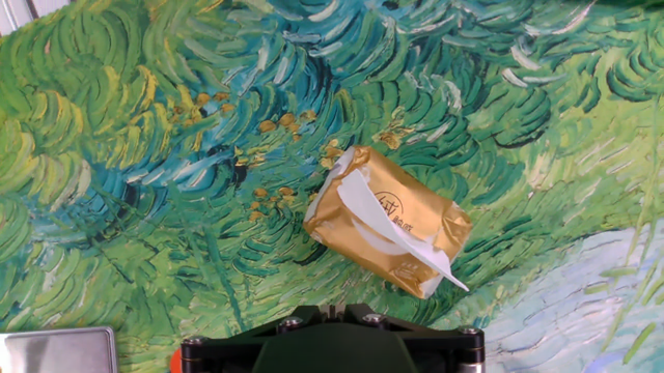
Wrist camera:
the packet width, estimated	88 millimetres
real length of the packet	132 millimetres
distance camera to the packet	354 millimetres
